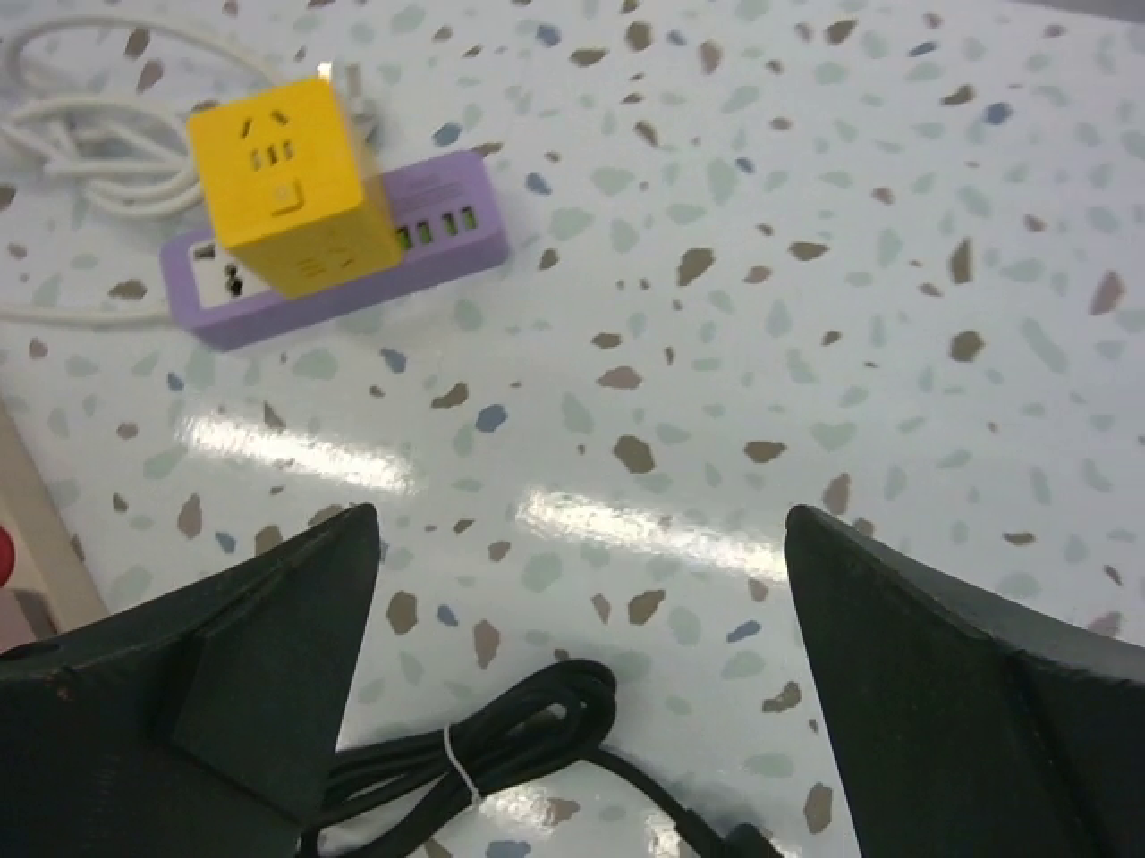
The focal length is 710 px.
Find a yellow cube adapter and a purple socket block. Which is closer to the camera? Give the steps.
Yellow cube adapter: at (296, 206), depth ≈ 26.4 cm
Purple socket block: at (442, 186), depth ≈ 33.2 cm
Compare the depths: 26.4 < 33.2
Closer: yellow cube adapter
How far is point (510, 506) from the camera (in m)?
0.331
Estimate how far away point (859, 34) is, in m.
0.384
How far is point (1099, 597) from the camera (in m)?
0.322
